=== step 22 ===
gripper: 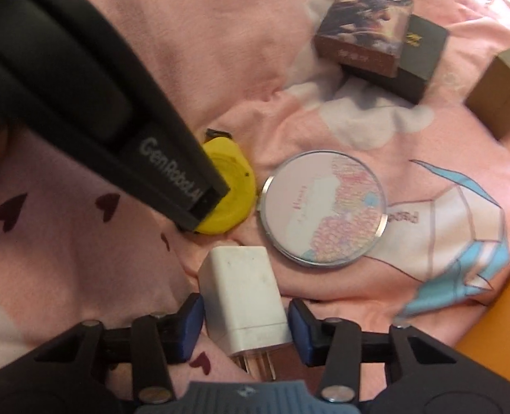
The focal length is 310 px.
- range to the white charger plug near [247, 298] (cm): 11.9
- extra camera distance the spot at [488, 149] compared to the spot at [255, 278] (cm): 4.8
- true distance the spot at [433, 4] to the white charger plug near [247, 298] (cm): 34.4
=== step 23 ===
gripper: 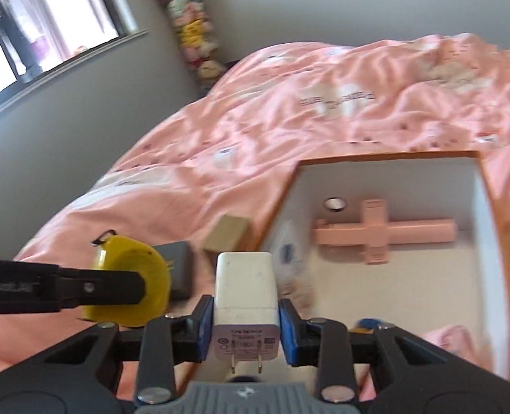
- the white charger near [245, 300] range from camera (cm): 12.8
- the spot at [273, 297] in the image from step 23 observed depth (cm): 12.9
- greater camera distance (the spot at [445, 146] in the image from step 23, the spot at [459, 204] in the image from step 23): spot at [445, 146] in the image from step 23
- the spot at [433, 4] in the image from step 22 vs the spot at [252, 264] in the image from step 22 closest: spot at [252, 264] in the image from step 22
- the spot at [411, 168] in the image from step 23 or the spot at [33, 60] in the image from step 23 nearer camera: spot at [411, 168] in the image from step 23
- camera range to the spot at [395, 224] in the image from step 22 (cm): 15.7
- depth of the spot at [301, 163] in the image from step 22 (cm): 18.2
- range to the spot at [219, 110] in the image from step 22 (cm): 18.1
